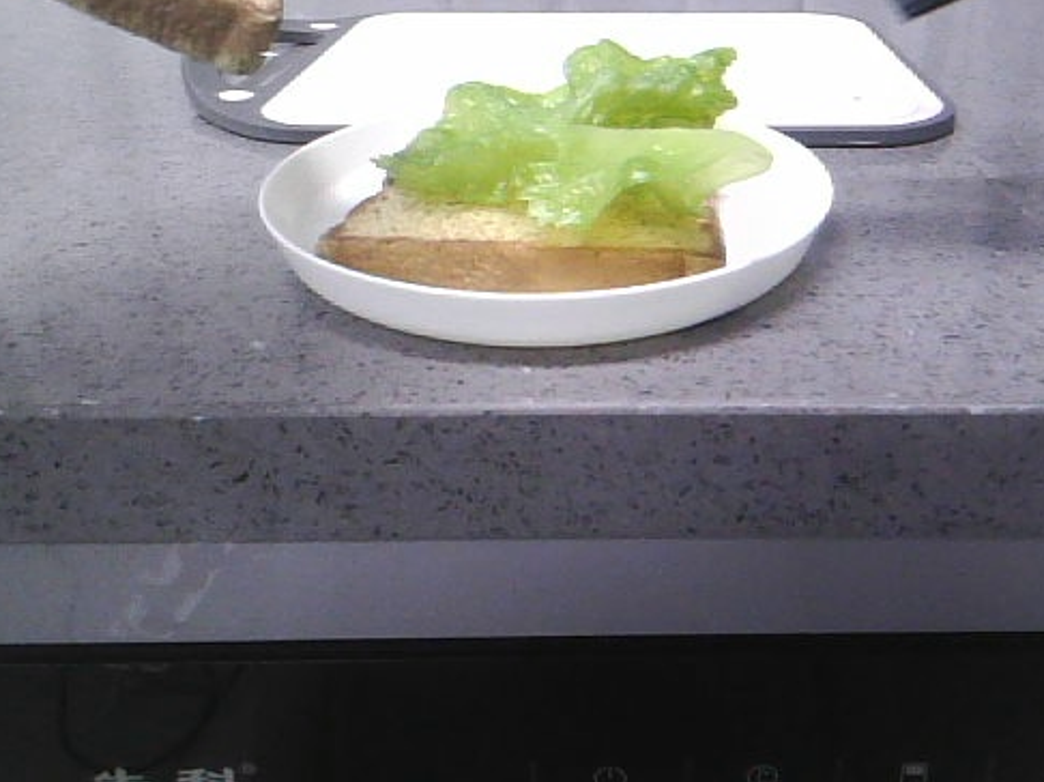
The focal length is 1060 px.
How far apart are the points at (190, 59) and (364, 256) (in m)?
0.096
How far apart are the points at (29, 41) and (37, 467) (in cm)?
57.2
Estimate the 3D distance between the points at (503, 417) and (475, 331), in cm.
2.6
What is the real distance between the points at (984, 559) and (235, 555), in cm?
21.4
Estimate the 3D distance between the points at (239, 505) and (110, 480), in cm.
3.2
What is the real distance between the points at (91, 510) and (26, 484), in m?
0.017
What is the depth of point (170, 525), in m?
0.271
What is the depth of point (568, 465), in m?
0.265
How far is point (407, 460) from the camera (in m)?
0.263
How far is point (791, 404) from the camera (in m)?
0.260
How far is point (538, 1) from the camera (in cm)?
85.2
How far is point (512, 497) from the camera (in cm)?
26.8
